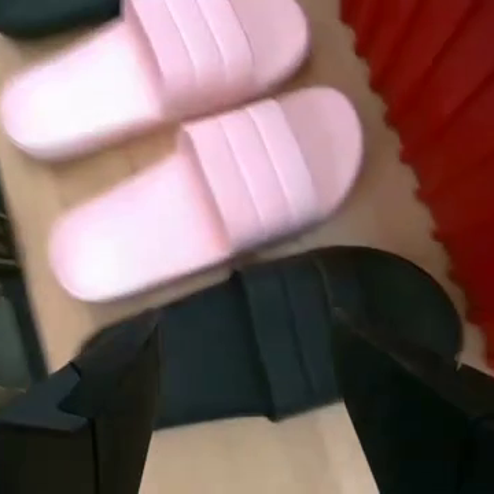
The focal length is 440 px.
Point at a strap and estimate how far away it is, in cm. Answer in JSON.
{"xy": [249, 153], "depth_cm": 28.1}
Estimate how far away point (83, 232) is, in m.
0.323
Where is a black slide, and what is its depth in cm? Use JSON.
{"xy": [243, 383], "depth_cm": 30.6}
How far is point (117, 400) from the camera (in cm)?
6.7
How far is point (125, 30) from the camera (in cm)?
32.5
